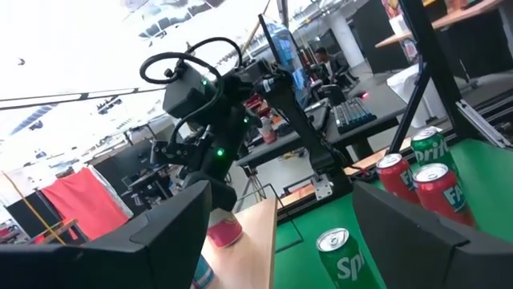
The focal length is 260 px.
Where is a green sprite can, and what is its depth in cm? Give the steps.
Location: (345, 263)
Edge pixels: (328, 272), (362, 254)
Size in pixels = √((362 − 328)² + (272 − 254)²) = 38 px
True size ≈ 6.0 cm
Depth = focal length × true size ÷ size in pixels = 260 × 6.0 ÷ 38 = 41.1 cm
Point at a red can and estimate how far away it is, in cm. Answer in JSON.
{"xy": [393, 165], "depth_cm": 52.9}
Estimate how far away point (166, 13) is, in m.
3.913
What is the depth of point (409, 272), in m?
0.072
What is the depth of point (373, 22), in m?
4.420
